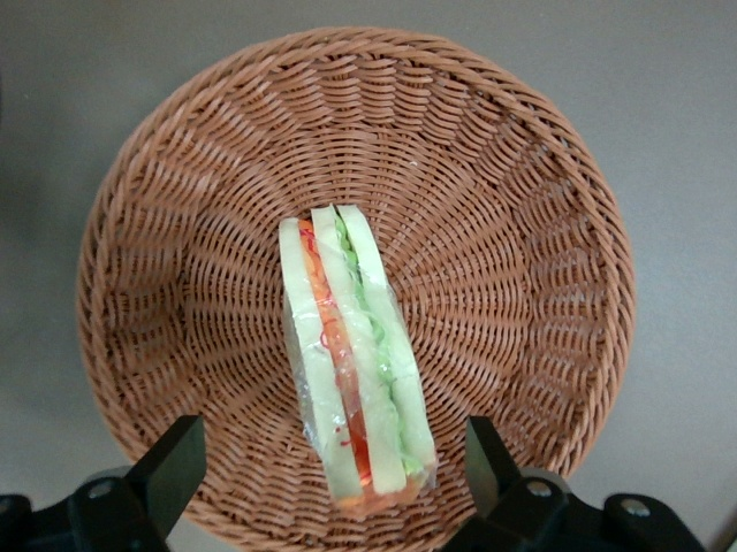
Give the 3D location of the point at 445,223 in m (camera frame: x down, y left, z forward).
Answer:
(-0.035, -0.044, 0.266)

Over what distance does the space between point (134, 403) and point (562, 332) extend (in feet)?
0.803

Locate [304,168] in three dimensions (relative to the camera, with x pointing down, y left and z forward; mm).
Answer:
(-67, 40, 264)

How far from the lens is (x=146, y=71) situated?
10.62 inches

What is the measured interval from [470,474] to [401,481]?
0.040m

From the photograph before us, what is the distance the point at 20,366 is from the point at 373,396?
0.838ft

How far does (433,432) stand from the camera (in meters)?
0.286

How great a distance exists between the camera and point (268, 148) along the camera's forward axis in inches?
10.42

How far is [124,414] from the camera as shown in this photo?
24.1 cm

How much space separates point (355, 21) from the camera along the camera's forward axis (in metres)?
0.268

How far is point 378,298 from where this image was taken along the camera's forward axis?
215 mm

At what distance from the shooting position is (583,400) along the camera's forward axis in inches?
9.48

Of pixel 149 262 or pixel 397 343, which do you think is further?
pixel 149 262

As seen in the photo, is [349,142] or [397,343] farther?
[349,142]

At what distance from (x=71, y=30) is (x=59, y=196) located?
99mm

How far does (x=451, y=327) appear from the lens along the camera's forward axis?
0.272 meters

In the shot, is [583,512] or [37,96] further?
[37,96]
